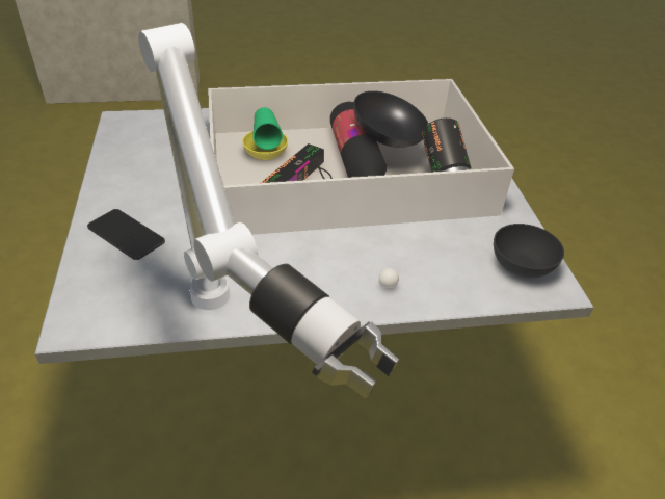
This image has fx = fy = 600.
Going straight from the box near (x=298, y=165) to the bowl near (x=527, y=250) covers 0.51 m.
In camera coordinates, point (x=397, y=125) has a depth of 1.41 m.
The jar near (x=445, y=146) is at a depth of 1.24 m.
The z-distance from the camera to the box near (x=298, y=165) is 1.32 m.
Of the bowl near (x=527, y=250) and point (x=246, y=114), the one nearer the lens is the bowl near (x=527, y=250).
